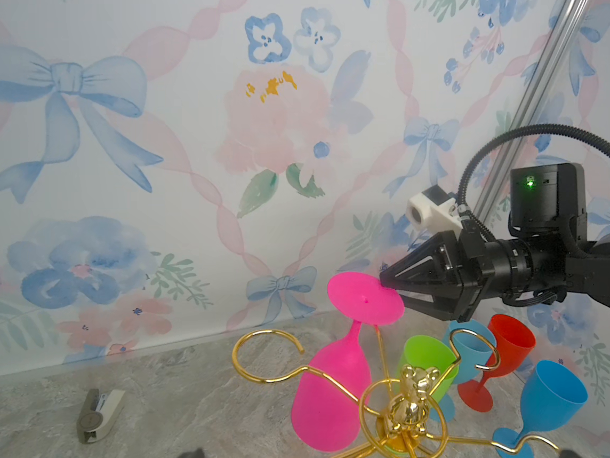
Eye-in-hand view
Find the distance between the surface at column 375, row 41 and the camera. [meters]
0.573 m.
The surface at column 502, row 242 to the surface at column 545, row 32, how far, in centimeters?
60.9 cm.
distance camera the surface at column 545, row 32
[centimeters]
68.7 cm.
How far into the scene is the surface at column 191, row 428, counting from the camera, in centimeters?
52.3 cm.
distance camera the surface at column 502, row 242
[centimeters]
32.9 cm.
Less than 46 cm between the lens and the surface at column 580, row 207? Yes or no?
Yes.
